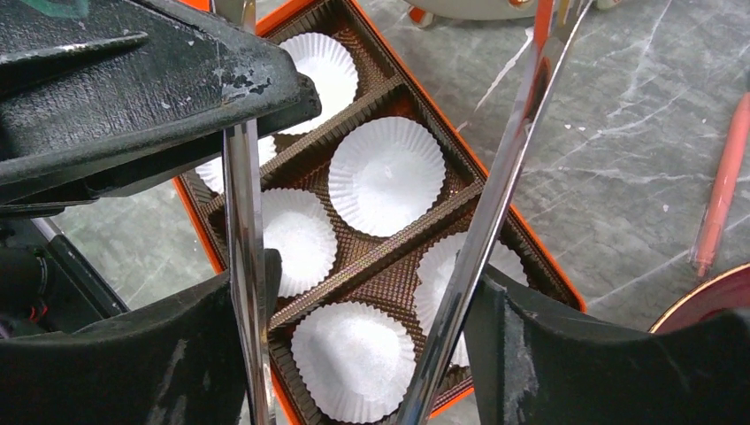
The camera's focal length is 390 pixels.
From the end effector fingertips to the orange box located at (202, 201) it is twenty-one centimetres.
